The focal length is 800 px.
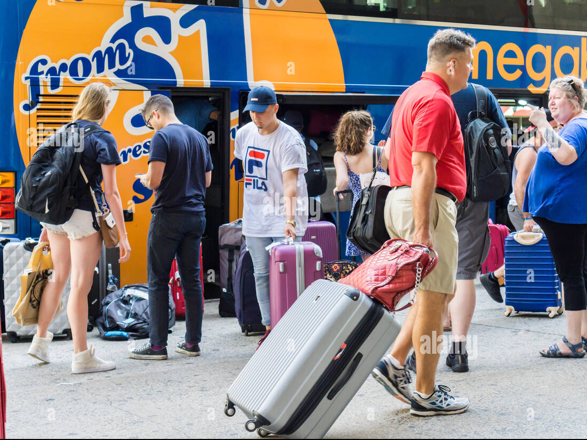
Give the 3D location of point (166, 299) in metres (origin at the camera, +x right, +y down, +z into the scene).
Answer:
(-0.88, 0.56, 5.56)

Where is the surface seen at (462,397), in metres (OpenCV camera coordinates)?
(0.94, 0.99, 4.42)

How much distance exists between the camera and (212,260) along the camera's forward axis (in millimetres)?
7946

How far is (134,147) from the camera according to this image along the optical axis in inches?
281

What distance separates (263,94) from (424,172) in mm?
1889

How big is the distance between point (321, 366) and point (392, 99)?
5488 millimetres

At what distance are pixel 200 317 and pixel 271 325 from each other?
20.3 inches

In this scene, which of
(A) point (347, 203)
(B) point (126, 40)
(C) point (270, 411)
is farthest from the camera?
(A) point (347, 203)

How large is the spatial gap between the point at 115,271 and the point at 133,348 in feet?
4.60

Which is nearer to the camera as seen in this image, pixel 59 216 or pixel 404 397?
pixel 404 397

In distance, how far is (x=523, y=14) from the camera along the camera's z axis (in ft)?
31.4

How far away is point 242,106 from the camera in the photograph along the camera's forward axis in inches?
300

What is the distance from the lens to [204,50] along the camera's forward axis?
7382mm

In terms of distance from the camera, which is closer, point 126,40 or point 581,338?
point 581,338

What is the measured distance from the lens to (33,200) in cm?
515

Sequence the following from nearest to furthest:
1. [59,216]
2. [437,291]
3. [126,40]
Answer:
[437,291] → [59,216] → [126,40]

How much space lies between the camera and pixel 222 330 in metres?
6.77

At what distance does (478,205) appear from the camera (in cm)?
536

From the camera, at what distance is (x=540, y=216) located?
5.39 meters

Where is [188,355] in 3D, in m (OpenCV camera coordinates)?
(-0.76, 0.99, 5.80)

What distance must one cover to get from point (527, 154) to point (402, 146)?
298cm

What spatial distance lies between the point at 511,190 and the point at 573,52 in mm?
2348

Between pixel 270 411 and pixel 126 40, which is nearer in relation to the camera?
pixel 270 411
